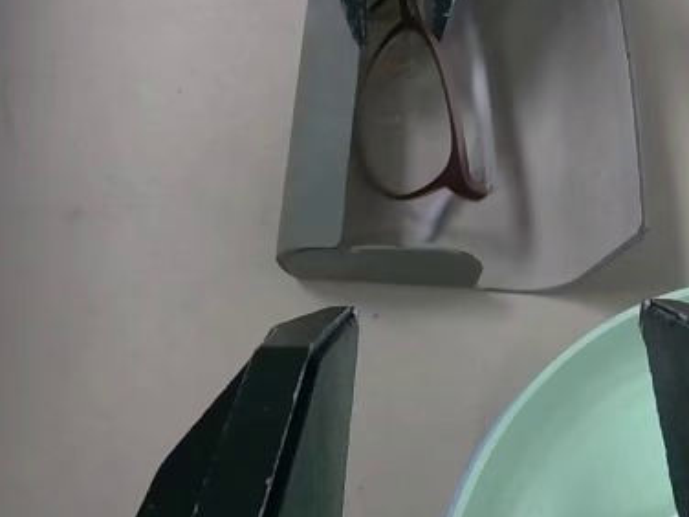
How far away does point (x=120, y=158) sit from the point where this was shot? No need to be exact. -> 225 mm
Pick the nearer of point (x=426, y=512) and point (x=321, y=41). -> point (x=426, y=512)
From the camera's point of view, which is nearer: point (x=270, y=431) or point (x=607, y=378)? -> point (x=270, y=431)
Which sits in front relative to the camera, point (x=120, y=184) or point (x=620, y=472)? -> point (x=620, y=472)
